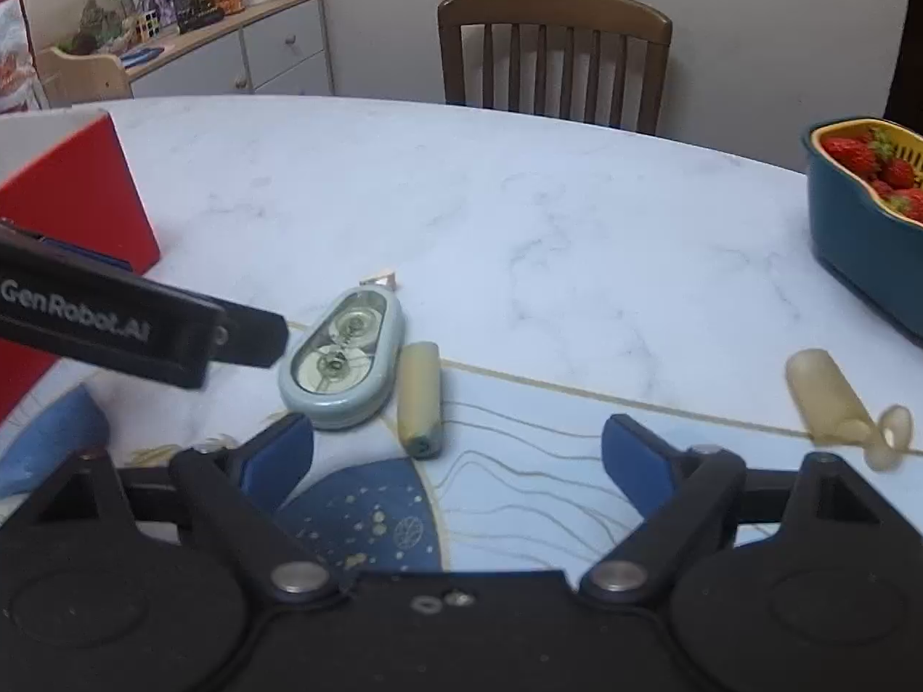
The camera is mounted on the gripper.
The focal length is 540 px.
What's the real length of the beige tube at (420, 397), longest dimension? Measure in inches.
2.0

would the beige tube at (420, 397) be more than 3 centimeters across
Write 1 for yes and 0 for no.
0

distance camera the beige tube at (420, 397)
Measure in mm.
212

